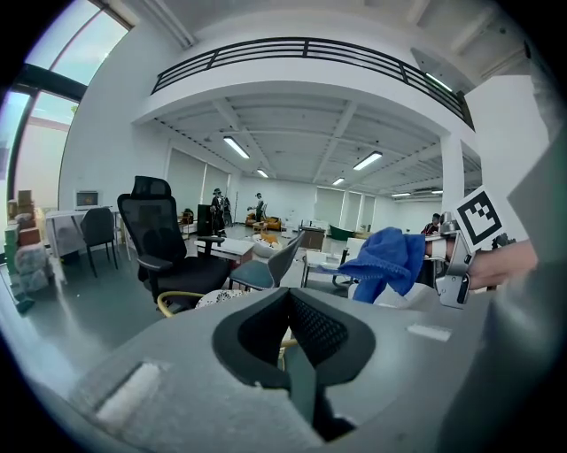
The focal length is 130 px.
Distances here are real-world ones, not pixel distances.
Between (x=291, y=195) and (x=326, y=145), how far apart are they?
2.515 meters

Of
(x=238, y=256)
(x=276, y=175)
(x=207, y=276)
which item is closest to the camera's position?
(x=207, y=276)

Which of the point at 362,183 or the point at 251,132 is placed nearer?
the point at 251,132

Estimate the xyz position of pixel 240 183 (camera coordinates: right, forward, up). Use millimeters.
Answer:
(-1796, 5157, 1644)

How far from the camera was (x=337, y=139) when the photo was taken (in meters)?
2.186

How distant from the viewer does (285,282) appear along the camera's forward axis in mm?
2102

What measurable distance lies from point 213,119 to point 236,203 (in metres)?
3.451

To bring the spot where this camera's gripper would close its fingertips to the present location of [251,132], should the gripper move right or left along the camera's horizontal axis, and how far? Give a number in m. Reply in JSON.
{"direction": "left", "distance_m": 0.666}

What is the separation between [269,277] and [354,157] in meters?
3.608

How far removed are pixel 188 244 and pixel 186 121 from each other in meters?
2.893

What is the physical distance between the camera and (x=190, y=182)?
11.586 ft

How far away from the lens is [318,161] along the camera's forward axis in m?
3.892

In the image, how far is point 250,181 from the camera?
201.85 inches

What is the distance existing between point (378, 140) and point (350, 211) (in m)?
3.336

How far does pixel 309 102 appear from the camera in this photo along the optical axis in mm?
1532

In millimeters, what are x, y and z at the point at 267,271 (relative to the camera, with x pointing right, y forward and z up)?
(-150, 1084, -397)

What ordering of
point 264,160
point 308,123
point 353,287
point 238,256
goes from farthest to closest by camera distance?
1. point 264,160
2. point 308,123
3. point 238,256
4. point 353,287

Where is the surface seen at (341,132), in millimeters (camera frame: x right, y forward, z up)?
(974, 1949, 1588)

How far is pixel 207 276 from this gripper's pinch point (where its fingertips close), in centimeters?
91.3

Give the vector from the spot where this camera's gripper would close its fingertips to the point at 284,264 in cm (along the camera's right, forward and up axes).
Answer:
(-0.9, 73.6, -20.6)

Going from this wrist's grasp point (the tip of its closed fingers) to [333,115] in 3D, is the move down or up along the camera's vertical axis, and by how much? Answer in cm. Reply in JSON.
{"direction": "up", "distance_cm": 179.9}

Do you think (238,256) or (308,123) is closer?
(238,256)

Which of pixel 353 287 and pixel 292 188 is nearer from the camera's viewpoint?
pixel 353 287

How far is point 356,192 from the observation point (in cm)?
496.7

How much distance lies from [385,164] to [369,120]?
195.5 centimetres

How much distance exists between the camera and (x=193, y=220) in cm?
383.3

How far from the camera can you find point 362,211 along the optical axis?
5018 mm
